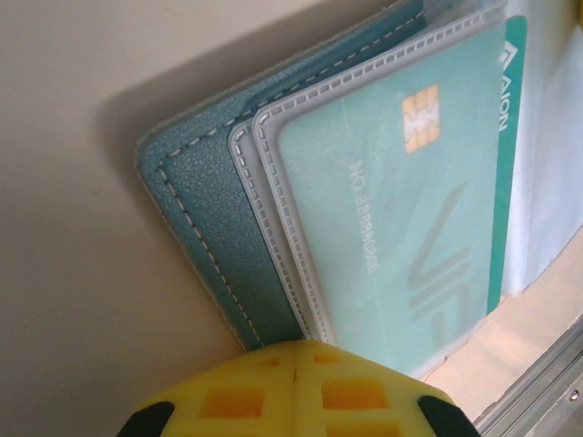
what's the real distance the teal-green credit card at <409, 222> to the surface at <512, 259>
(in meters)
0.062 m
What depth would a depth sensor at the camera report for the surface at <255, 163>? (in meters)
0.060 m
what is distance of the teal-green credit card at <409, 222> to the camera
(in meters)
0.083 m
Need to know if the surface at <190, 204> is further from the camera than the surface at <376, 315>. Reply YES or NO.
NO
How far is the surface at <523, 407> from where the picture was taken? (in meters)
0.241 m
